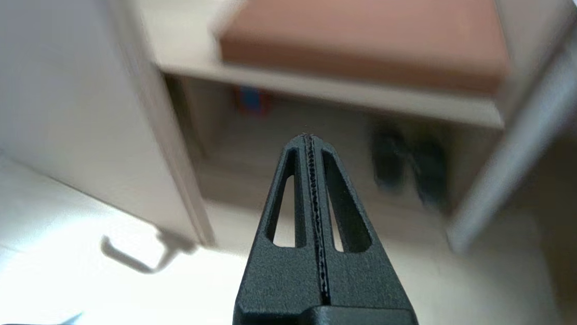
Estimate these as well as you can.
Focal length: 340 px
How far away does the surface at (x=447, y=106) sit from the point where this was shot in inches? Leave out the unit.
29.7
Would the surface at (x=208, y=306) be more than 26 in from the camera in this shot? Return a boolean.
true
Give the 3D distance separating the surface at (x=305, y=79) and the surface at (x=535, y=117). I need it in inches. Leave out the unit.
18.7
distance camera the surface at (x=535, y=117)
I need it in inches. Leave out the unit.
24.7
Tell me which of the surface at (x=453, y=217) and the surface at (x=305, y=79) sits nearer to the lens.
surface at (x=305, y=79)
